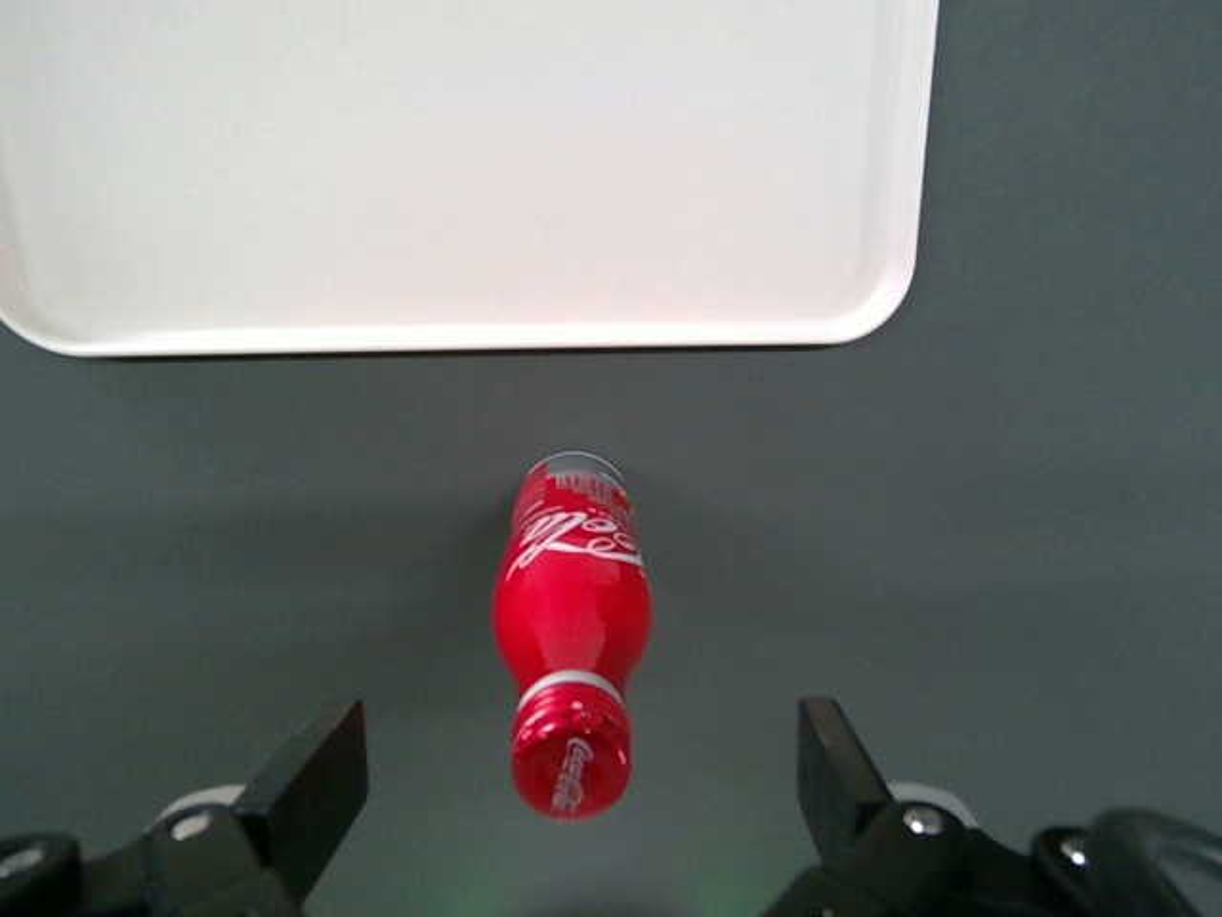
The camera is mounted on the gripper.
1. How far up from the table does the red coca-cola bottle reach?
0.178 m
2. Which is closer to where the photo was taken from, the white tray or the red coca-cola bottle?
the red coca-cola bottle
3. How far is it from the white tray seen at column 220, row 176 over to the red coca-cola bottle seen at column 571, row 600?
0.226 m
